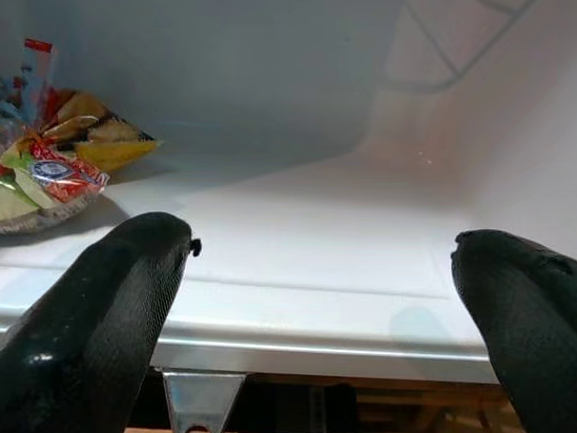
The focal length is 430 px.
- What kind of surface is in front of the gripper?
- It is a smooth, glossy white surface with a raised edge along the front.
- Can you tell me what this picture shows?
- Two dark gripper fingers reach over a mostly empty, glossy white surface, with a pile of colorful packaged snacks on the left.
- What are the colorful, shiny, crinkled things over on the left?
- Packaged snacks
- From where this photo was taken, how far away is the snack bag at 31,165 (cm)?
- 21.7 cm
